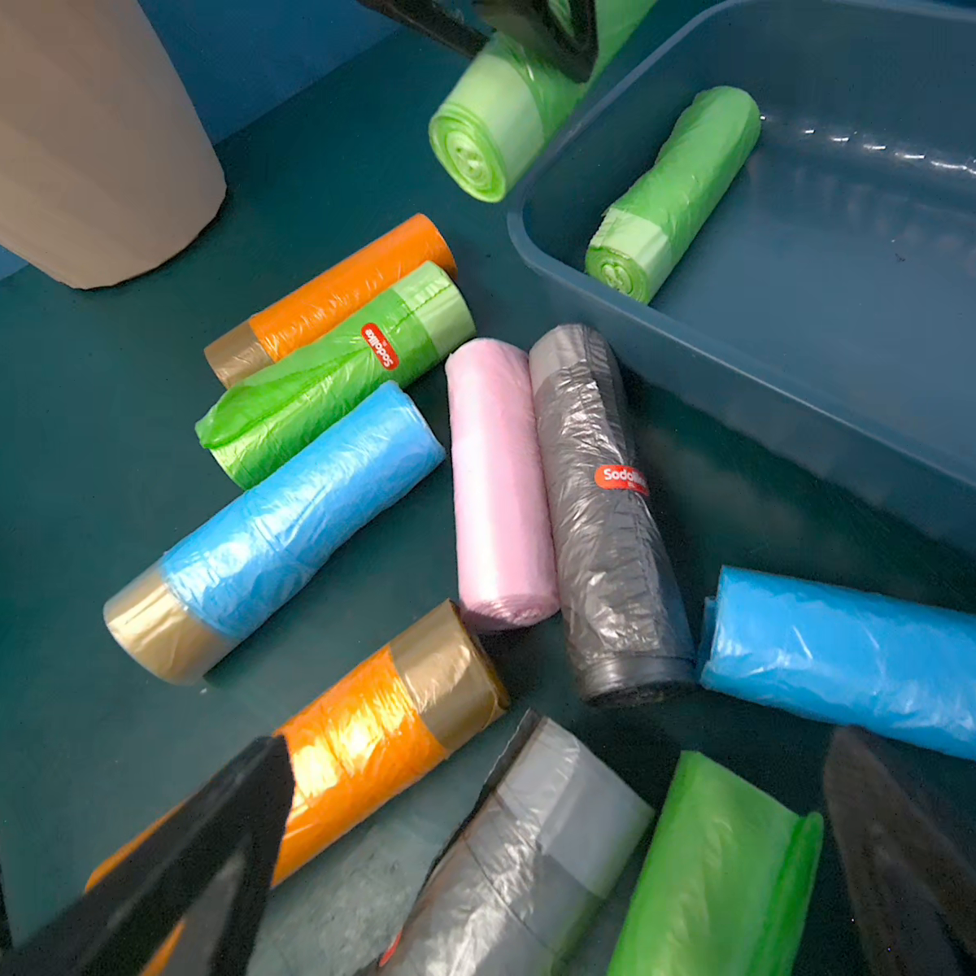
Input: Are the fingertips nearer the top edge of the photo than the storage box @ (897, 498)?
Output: No
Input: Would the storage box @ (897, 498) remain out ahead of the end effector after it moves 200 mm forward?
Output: No
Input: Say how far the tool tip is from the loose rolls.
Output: About 192 mm
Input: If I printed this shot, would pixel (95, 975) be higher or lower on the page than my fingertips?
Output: Lower
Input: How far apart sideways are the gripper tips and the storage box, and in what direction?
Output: 134 mm right
